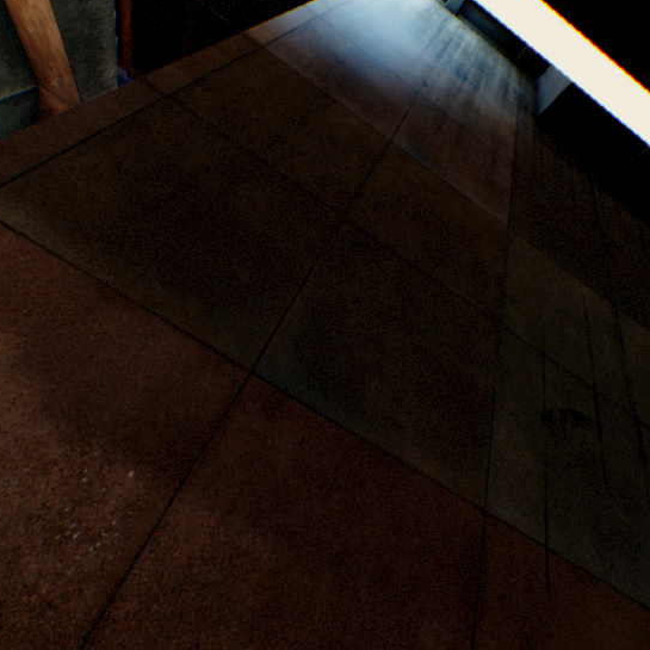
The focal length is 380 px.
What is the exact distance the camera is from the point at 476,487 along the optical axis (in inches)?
86.1

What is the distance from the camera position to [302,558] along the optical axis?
1.60 meters

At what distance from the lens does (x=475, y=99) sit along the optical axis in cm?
572

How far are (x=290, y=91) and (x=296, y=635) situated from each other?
3908mm

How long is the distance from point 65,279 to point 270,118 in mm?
2150

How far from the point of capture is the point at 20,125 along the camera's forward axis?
11.1 m

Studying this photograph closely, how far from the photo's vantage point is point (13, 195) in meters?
1.87

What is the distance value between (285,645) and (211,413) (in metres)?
0.96

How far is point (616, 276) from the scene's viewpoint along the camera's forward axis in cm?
471

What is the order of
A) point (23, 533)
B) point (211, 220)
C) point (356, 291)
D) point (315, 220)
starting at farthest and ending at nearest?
point (315, 220) → point (356, 291) → point (211, 220) → point (23, 533)

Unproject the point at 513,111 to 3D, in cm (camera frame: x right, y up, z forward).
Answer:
(305, 345, 627)

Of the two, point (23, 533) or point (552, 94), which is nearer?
point (23, 533)

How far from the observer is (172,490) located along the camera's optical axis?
1524 mm

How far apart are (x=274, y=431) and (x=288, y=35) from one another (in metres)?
4.17

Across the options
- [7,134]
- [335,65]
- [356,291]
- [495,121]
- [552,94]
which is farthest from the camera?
[7,134]

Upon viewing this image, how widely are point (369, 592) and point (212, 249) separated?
6.26 feet

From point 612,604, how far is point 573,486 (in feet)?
2.14

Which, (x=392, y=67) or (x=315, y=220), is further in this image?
(x=392, y=67)

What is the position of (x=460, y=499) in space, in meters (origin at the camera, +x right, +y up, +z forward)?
(0.76, -0.97, 2.10)

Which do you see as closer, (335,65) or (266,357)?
(266,357)

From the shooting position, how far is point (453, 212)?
371 centimetres

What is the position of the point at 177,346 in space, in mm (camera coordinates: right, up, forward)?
(-713, -106, 1840)

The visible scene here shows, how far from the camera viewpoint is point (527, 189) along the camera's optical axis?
4.86 meters
